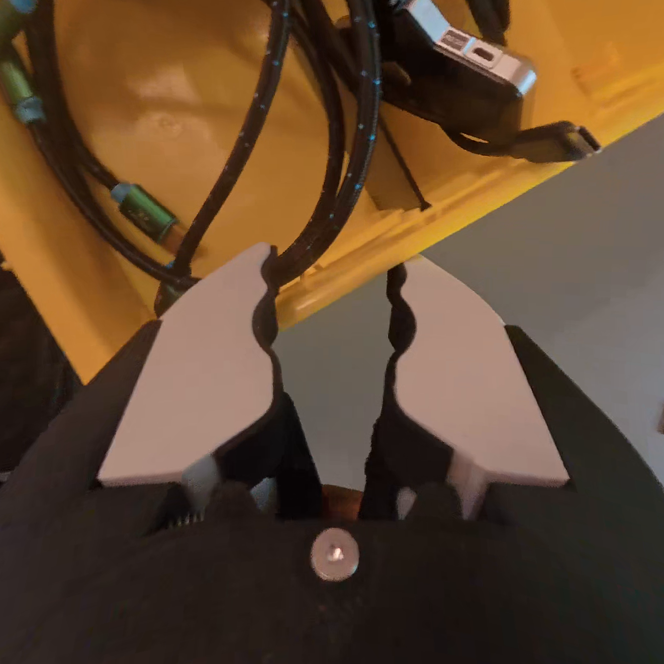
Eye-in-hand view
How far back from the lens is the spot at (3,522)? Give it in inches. 2.4 in
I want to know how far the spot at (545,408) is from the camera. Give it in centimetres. 7.6 cm
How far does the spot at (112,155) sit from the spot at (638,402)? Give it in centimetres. 31.9 cm
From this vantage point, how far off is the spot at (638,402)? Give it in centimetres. 24.4 cm
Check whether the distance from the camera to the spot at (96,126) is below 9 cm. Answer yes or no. No
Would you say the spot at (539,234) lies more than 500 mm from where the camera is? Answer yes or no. No
